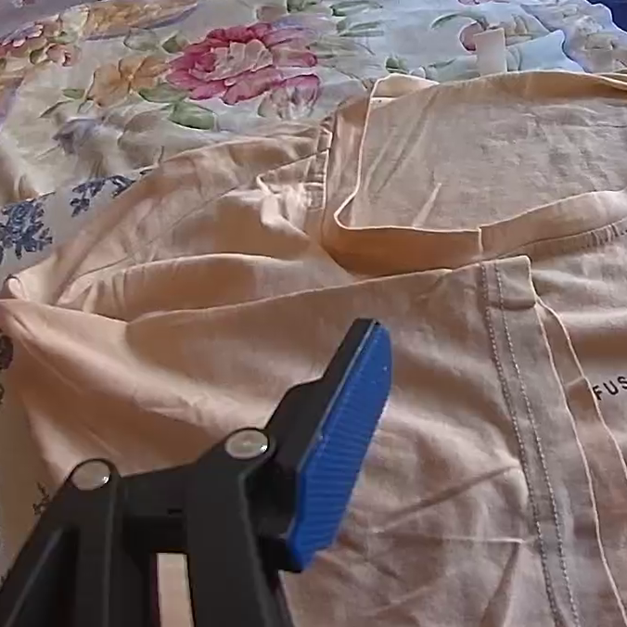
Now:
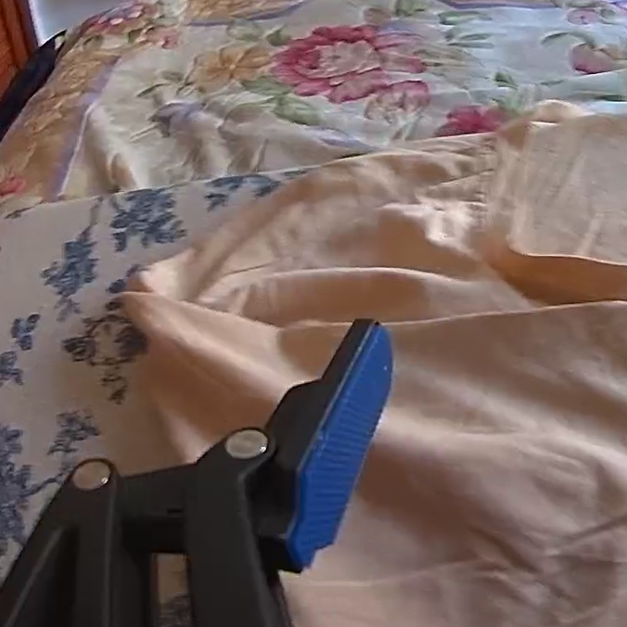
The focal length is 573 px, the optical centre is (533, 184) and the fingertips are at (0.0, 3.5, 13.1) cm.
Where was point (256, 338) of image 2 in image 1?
[106, 334]
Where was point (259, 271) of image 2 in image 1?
[110, 268]
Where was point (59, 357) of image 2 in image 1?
out of view
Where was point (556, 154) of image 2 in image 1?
[396, 127]
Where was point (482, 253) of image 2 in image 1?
[313, 232]
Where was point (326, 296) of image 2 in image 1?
[166, 287]
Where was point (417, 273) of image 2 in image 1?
[248, 257]
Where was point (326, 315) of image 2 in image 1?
[168, 305]
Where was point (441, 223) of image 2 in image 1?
[277, 206]
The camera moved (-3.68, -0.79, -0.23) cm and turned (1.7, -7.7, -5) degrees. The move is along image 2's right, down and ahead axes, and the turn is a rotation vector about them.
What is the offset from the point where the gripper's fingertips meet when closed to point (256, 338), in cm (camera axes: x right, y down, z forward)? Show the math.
In image 1: (106, 334)
Lens distortion: too large to triangulate
Depth by eye ≈ 16.7 cm
Right of the camera ≈ -9.1 cm
Down from the camera ≈ 5.0 cm
Offset = (right, down, depth) − fingertips = (-9.1, 5.0, 16.7) − (0.0, 3.5, 13.1) = (-9.1, 1.5, 3.6) cm
Between the fingers? no
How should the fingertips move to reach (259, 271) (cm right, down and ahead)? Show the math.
In image 1: (110, 268)
Lens distortion: too large to triangulate
Depth by eye ≈ 19.3 cm
Right of the camera ≈ -10.1 cm
Down from the camera ≈ 3.2 cm
Offset = (right, down, depth) − fingertips = (-10.1, 3.2, 19.3) − (0.0, 3.5, 13.1) = (-10.1, -0.3, 6.2) cm
Between the fingers? no
